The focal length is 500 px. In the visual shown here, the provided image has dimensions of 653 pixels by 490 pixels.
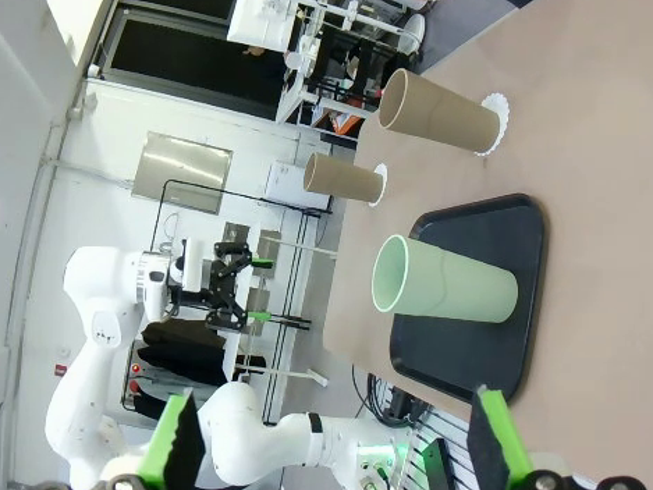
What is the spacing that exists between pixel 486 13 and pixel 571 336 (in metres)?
2.357

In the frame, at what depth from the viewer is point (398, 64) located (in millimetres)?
3228

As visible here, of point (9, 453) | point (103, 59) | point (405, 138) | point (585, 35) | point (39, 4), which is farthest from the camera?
point (103, 59)

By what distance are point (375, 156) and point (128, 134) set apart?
3707 mm

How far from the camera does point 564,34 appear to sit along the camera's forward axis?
0.559m

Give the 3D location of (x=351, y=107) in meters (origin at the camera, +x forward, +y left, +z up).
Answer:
(3.339, -0.174, 0.935)

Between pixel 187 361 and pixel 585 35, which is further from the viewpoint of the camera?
pixel 187 361

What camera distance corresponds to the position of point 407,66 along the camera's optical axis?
323.0cm

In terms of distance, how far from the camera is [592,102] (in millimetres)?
499

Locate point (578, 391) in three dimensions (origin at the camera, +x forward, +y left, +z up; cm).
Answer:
(44.3, -25.2, -14.4)

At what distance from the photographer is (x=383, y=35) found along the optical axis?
3.399 metres

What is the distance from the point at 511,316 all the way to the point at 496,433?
49.8cm

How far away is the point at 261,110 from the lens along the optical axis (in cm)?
468.1

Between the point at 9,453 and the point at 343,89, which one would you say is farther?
the point at 9,453

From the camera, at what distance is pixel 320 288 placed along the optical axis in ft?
13.668

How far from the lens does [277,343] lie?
422.7 cm

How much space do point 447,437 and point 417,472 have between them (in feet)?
0.384

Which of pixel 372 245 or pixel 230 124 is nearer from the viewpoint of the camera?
pixel 372 245

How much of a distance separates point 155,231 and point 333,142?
178.9cm

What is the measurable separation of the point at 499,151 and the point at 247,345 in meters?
3.701

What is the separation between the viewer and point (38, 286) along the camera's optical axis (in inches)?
151.96

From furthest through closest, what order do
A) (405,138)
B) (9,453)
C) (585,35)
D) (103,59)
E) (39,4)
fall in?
(103,59), (9,453), (39,4), (405,138), (585,35)

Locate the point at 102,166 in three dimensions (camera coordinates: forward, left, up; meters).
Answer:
(4.128, 1.988, 0.711)
